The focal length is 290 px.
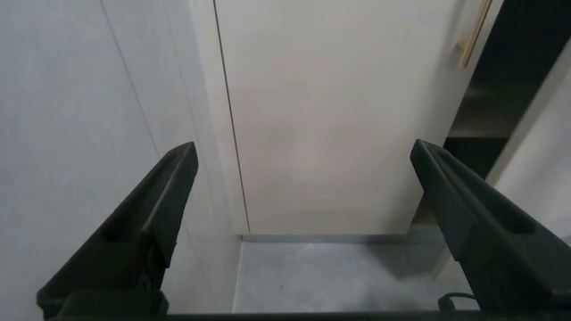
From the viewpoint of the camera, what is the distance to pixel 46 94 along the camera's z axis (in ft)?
0.500

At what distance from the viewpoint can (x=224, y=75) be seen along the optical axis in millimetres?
438

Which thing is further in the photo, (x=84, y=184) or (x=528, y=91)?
(x=528, y=91)

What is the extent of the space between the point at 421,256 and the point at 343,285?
23.5 centimetres

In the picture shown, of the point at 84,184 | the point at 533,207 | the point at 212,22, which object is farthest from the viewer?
the point at 533,207

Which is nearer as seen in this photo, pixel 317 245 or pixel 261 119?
pixel 261 119

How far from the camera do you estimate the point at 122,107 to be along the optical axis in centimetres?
21.9

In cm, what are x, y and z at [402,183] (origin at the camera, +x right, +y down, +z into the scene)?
(24.7, 4.1, 60.8)

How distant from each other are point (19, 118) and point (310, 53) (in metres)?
0.354

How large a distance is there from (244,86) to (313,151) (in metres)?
0.175

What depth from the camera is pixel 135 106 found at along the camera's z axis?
0.781 feet

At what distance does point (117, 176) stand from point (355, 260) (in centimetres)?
69.9

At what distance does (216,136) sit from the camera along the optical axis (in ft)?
1.678

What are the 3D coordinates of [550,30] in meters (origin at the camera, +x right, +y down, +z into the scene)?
(0.382, -0.192, 0.414)

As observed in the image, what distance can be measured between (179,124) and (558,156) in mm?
698

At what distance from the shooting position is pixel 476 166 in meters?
0.591

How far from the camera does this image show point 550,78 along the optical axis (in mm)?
461

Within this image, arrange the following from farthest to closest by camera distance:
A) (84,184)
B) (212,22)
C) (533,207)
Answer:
1. (533,207)
2. (212,22)
3. (84,184)

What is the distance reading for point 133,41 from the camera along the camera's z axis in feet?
0.765

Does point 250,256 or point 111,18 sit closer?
point 111,18

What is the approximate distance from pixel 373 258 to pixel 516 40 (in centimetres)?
57.8

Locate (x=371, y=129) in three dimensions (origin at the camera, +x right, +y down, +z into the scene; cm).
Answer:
(15.4, -6.0, 51.5)

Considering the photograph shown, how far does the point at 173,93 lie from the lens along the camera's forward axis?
319mm
